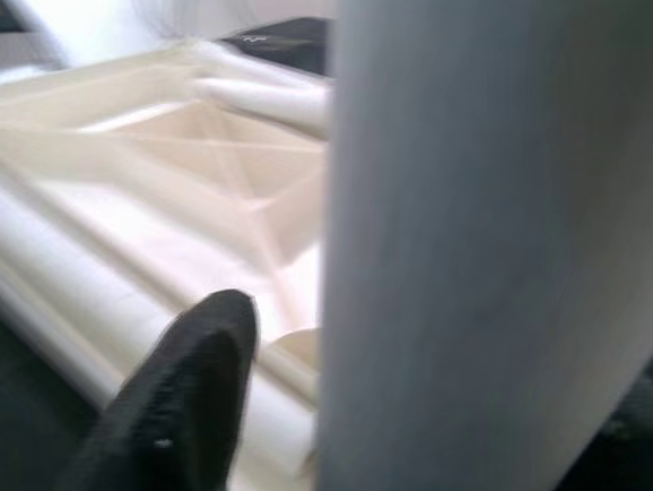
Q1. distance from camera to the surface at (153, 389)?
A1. 2.5 in

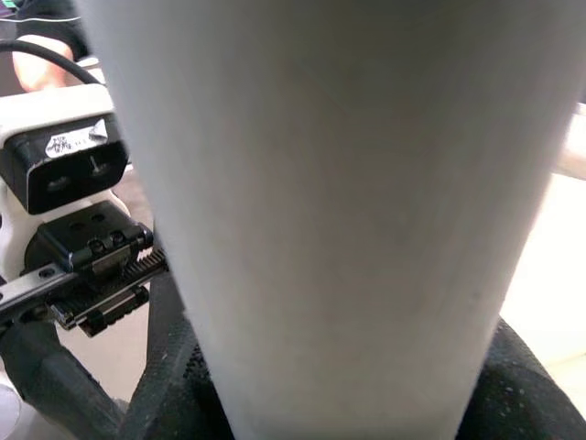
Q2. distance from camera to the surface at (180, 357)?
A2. 2.6 in

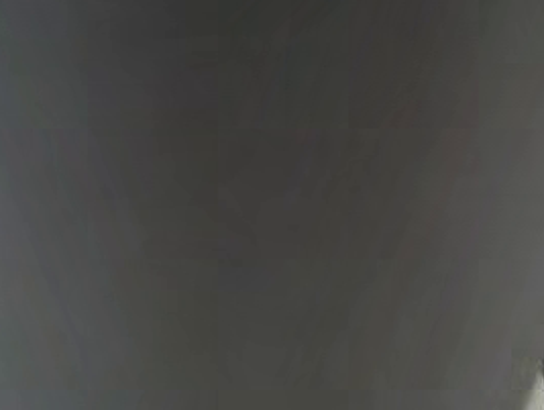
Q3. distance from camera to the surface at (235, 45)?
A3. 1.5 in

